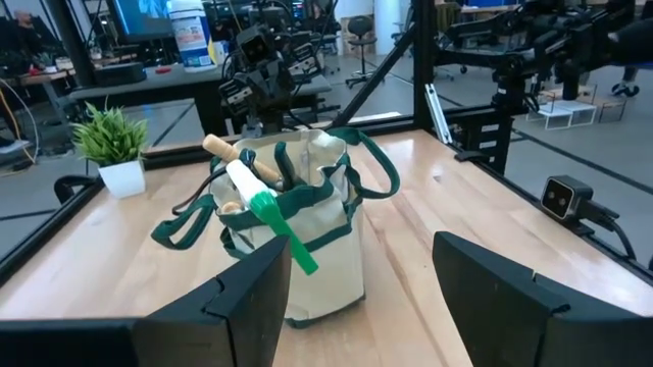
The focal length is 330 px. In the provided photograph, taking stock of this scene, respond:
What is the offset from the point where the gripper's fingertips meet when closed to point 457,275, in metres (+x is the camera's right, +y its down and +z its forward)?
(0.025, 0.005, -0.019)

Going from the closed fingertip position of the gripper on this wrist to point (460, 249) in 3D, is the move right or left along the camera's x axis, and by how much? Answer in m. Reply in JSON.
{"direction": "right", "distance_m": 0.026}

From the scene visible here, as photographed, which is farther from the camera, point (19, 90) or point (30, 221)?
point (19, 90)

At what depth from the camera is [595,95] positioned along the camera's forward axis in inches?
126.31

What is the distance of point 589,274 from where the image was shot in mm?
343

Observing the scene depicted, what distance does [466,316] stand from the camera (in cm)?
8.6

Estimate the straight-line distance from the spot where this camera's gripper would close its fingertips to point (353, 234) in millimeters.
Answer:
175

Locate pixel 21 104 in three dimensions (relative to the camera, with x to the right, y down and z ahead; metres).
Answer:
(-3.478, -0.932, 3.706)

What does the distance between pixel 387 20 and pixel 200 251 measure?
5.478m

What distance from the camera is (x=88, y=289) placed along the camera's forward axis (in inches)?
15.91

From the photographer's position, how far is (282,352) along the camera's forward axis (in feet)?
0.986

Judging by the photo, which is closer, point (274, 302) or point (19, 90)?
point (274, 302)

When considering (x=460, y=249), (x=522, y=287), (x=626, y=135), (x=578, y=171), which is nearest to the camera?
(x=522, y=287)

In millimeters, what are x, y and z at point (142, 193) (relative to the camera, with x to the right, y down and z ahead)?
(-363, 13, 638)

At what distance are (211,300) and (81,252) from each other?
1.775 ft

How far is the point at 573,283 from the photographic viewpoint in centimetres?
33.5

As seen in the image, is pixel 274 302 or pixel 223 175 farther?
pixel 223 175

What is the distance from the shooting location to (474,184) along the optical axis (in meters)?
0.539

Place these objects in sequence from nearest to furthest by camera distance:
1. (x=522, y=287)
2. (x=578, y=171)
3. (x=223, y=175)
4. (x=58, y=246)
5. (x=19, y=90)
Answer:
1. (x=522, y=287)
2. (x=223, y=175)
3. (x=58, y=246)
4. (x=578, y=171)
5. (x=19, y=90)

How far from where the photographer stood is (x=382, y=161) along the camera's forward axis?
1.269ft

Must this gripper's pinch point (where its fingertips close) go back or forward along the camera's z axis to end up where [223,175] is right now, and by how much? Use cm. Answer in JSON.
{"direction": "forward", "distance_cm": 18.8}

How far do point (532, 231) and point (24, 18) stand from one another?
5227 millimetres

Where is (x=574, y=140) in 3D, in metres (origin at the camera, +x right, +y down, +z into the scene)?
(2.022, -0.383, 2.690)

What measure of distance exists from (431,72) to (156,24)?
2.883ft

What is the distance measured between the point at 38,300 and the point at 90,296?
0.214 ft

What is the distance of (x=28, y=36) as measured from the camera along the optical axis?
12.086ft

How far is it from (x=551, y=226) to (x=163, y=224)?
1.457 ft
